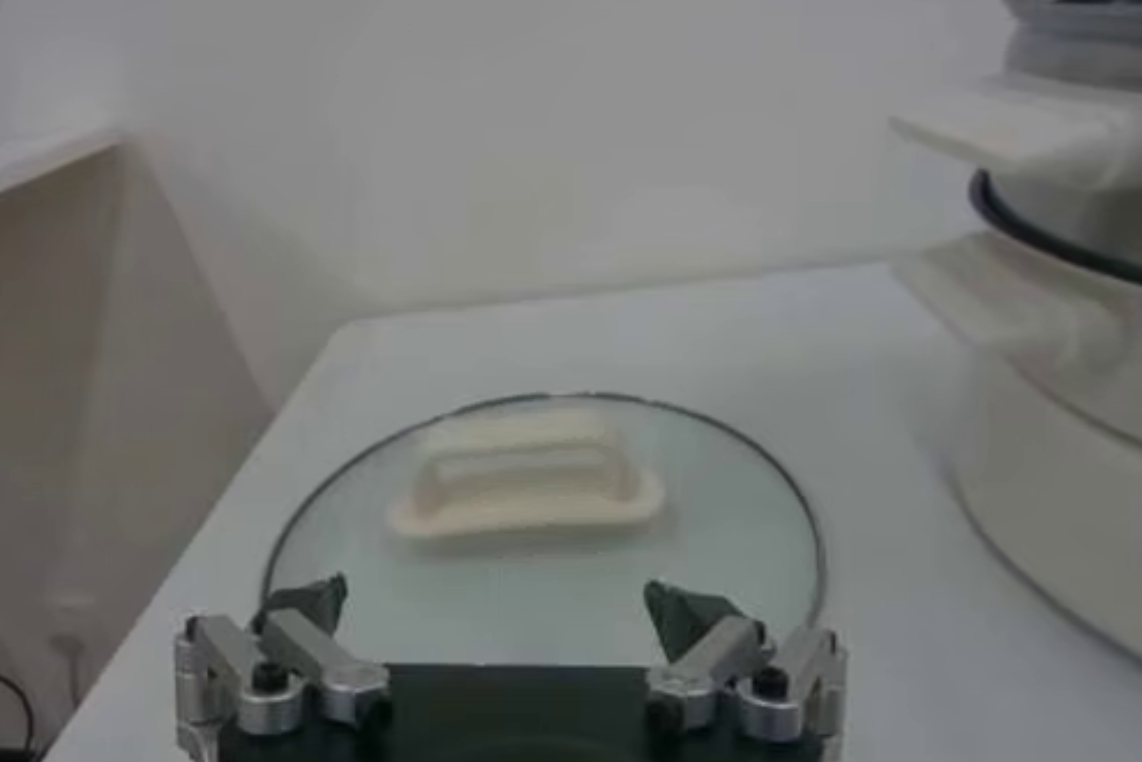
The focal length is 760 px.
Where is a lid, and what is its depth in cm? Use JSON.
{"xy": [499, 527], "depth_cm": 36.7}
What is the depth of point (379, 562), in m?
0.404
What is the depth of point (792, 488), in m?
0.393
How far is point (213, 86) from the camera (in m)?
0.646
